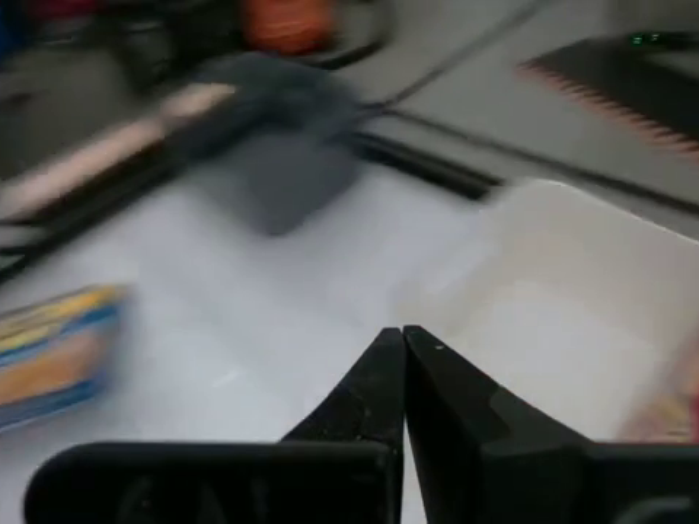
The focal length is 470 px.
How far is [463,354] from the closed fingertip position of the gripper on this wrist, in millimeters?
193

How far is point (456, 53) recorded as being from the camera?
2.451 metres

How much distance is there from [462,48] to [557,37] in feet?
1.553

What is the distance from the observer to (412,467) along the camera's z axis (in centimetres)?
25.0

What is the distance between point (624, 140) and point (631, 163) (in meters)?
0.144

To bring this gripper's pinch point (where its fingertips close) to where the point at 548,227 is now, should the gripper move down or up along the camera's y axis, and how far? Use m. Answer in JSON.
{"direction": "up", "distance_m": 0.040}

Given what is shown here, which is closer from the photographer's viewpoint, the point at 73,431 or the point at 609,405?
the point at 609,405

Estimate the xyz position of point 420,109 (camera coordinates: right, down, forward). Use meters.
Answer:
(0.319, -0.688, 2.132)

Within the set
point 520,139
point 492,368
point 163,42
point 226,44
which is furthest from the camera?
point 226,44

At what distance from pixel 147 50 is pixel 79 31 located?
4.833 ft

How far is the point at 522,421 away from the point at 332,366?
0.246 metres

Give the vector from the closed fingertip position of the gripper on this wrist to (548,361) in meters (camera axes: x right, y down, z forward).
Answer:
(0.105, 0.039, 0.165)

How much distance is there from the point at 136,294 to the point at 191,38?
8.476 ft

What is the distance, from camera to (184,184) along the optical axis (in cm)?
48.2

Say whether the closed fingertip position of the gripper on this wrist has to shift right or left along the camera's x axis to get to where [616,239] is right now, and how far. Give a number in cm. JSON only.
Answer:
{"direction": "right", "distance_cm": 13.4}

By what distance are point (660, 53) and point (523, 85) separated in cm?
62.8

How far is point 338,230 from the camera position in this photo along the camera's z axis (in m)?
0.392

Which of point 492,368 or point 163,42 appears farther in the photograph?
point 163,42

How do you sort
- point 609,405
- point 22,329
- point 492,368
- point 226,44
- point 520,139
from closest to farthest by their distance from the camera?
point 609,405, point 492,368, point 22,329, point 520,139, point 226,44

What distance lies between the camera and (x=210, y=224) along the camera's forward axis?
427 millimetres

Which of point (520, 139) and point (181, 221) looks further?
point (520, 139)

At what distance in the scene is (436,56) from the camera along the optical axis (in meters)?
2.484

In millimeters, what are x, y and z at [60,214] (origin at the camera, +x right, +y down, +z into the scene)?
(-281, -46, 456)

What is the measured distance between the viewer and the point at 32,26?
3.307 m

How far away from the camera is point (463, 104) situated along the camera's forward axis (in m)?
2.104

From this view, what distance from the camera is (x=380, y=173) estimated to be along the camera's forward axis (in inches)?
17.16

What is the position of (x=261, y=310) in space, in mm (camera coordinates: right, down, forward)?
(-65, 36, 345)
